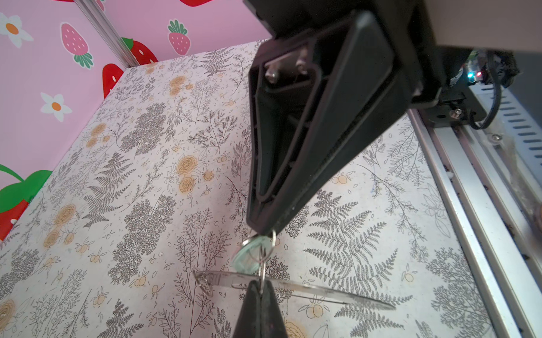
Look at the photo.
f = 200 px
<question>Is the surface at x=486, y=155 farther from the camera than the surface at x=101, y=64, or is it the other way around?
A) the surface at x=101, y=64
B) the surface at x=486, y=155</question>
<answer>A) the surface at x=101, y=64</answer>
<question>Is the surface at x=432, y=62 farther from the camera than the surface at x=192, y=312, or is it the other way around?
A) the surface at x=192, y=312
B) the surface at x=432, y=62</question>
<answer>A) the surface at x=192, y=312</answer>
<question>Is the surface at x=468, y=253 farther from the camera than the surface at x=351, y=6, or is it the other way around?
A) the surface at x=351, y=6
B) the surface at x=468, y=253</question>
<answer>B) the surface at x=468, y=253</answer>
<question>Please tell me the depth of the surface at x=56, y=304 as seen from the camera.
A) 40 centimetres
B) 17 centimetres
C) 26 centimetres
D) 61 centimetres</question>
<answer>C) 26 centimetres</answer>
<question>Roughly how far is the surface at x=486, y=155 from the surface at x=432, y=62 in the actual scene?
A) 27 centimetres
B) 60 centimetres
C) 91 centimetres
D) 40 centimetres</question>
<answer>A) 27 centimetres</answer>
